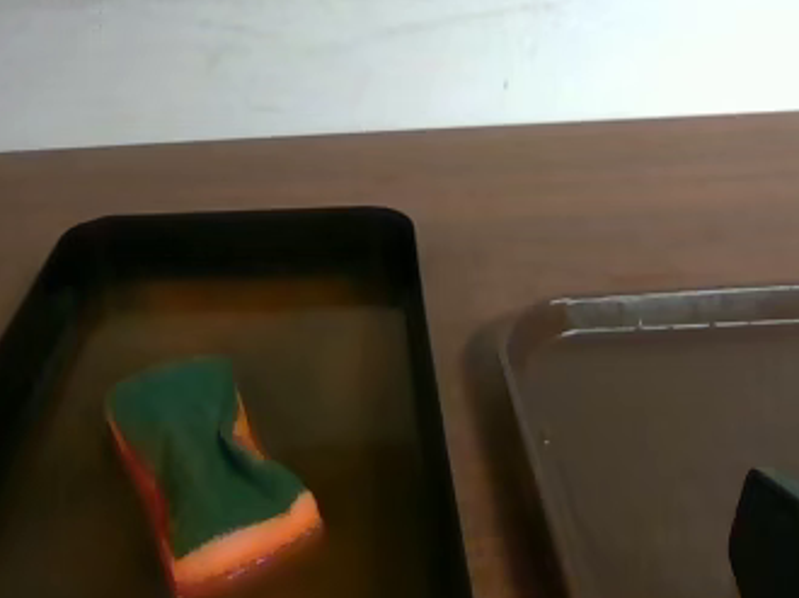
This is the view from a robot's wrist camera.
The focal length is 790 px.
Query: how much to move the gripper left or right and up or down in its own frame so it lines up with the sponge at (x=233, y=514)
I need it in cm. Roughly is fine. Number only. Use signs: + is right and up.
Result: [-4, -13]
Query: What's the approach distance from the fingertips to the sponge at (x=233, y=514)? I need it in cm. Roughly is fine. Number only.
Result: 13
